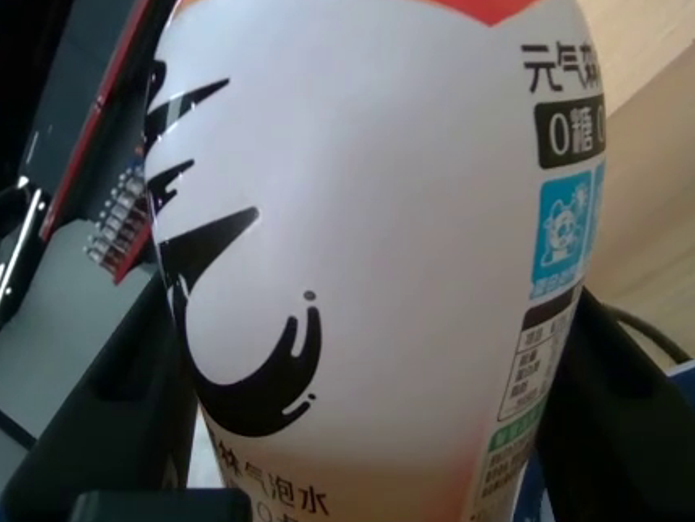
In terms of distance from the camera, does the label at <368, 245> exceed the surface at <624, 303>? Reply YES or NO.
NO

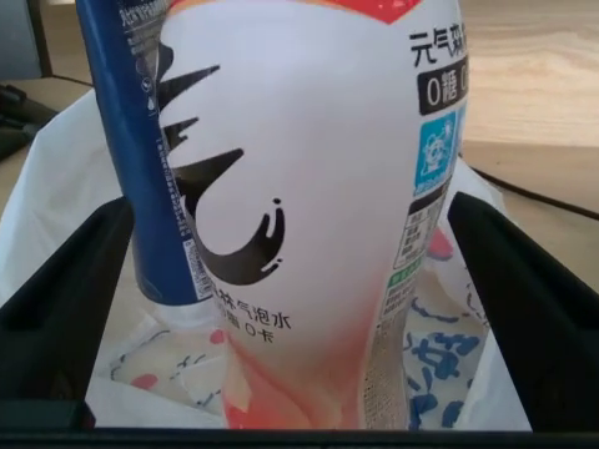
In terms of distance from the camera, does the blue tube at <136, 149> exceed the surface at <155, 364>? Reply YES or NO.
NO

